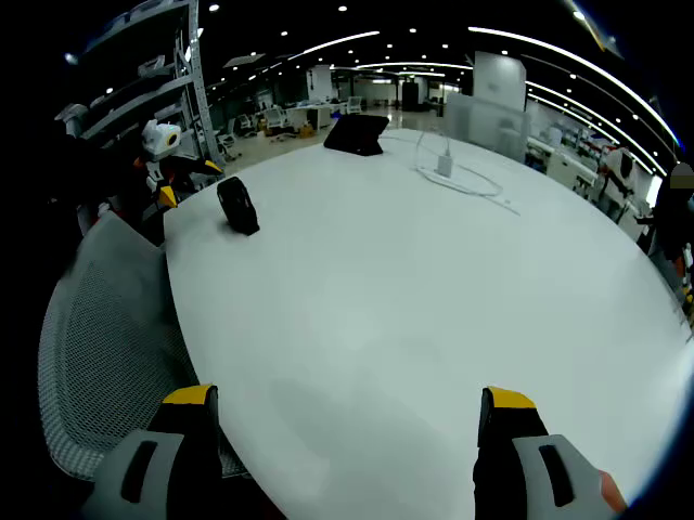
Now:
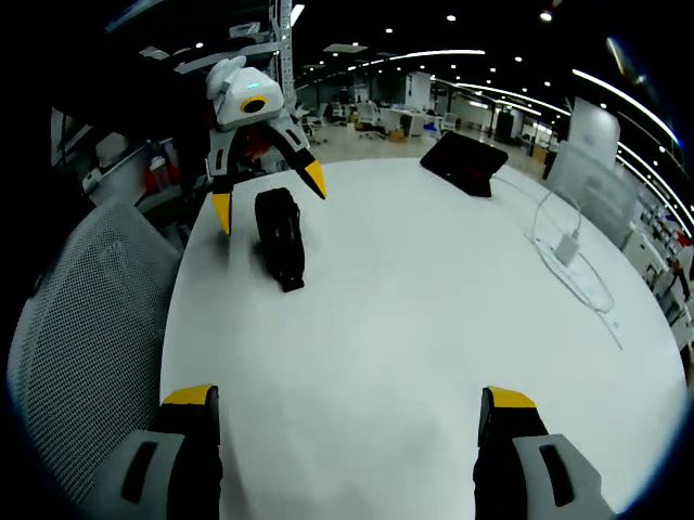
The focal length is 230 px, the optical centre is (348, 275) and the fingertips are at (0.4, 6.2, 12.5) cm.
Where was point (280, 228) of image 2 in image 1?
[238, 197]
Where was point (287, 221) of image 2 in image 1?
[243, 193]
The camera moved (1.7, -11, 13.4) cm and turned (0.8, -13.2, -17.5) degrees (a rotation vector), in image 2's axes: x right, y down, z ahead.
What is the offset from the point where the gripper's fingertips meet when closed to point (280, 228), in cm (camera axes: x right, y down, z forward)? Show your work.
Match in image 1: (238, 197)
Lens distortion: too large to triangulate
Depth: about 23.5 cm
Right of the camera: about -7.3 cm
Down from the camera: about -5.1 cm
From the fingertips = (right, down, depth) - fingertips = (-7.3, -5.1, 23.5) - (0.4, 6.2, 12.5) = (-7.7, -11.3, 11.0) cm
Between the fingers? no
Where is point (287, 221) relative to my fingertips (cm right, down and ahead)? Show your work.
Match in image 1: (243, 193)
Lens distortion: too large to triangulate
Depth: about 23.6 cm
Right of the camera: about -6.5 cm
Down from the camera: about -5.8 cm
From the fingertips = (right, down, depth) - fingertips = (-6.5, -5.8, 23.6) - (0.4, 6.2, 12.5) = (-6.9, -12.0, 11.1) cm
Between the fingers? no
